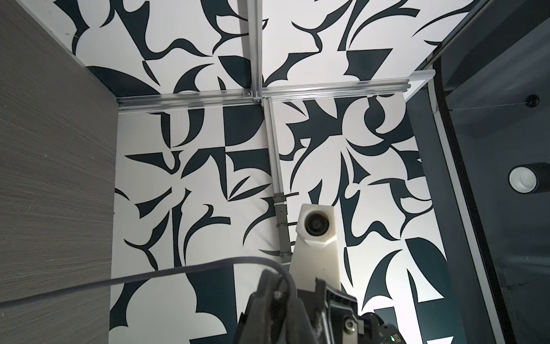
Question: Could you estimate how far the point at (277, 78) is from the camera? Tell me briefly.
Answer: Seen from the camera, the point at (277, 78) lies at a depth of 761 mm.

Question: Could you estimate how far the point at (127, 175) is from the camera? Tell me briefly.
Answer: Seen from the camera, the point at (127, 175) lies at a depth of 730 mm.

Question: Could you estimate how far the point at (82, 83) is from the camera? Tell me briefly.
Answer: Seen from the camera, the point at (82, 83) lies at a depth of 566 mm.

